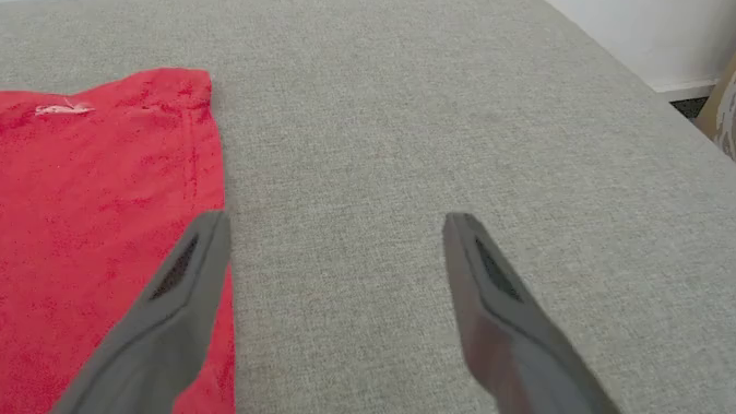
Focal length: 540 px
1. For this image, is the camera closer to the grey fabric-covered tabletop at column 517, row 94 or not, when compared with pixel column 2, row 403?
no
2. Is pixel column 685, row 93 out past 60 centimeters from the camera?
yes
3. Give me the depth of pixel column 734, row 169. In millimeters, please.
about 298 millimeters
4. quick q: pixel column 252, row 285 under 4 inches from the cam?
no
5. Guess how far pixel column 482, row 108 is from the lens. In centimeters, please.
about 30.2 centimeters
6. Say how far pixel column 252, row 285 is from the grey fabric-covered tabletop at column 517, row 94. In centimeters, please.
about 19.5 centimeters
